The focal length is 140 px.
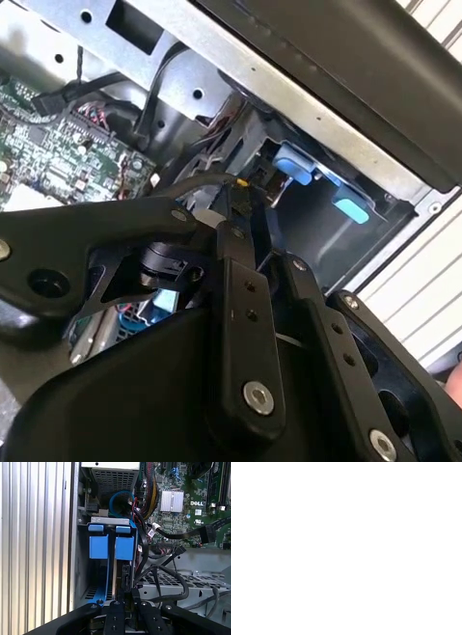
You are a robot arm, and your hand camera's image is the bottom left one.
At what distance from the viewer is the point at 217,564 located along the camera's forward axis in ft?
1.032

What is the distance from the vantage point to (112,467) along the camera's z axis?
0.488 feet

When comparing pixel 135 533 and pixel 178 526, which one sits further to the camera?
pixel 178 526

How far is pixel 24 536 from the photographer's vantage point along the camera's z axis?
320mm

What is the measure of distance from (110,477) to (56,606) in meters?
0.306

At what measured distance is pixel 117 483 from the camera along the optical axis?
18.7 cm

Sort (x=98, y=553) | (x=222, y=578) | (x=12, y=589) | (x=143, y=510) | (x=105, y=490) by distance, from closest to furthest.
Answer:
(x=98, y=553) → (x=105, y=490) → (x=143, y=510) → (x=222, y=578) → (x=12, y=589)

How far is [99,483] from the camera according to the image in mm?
190

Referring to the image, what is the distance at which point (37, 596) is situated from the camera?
0.331 metres

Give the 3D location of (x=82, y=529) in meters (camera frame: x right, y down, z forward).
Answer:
(-0.040, -0.024, 0.170)

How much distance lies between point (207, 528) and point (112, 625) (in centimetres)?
10.0

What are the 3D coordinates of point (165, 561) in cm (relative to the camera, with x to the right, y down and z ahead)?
(10.2, 2.4, 29.1)

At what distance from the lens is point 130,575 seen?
0.576 feet

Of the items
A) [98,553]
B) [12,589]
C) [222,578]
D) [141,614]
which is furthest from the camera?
[12,589]

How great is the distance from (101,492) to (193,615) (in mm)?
195

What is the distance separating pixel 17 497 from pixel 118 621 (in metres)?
0.355

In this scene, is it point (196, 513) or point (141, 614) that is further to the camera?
point (196, 513)

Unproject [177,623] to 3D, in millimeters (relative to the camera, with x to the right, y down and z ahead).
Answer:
(42, 50, 96)

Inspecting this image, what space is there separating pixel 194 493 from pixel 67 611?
31.3 cm

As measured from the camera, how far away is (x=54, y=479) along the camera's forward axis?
0.314 meters

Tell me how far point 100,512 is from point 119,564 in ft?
0.286

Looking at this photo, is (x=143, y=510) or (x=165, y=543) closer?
(x=143, y=510)

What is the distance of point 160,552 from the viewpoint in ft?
0.981
